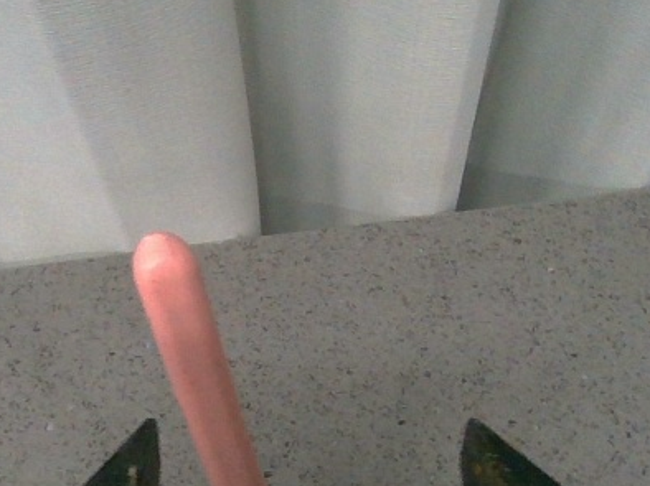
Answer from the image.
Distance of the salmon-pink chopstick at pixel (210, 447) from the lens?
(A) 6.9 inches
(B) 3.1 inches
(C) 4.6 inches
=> B
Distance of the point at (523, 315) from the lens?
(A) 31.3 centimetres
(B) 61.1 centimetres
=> A
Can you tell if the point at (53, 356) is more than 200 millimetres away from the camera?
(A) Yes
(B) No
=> A
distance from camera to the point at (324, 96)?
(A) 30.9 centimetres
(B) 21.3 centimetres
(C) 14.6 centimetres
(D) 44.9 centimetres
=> A
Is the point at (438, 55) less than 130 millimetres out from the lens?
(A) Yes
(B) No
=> B
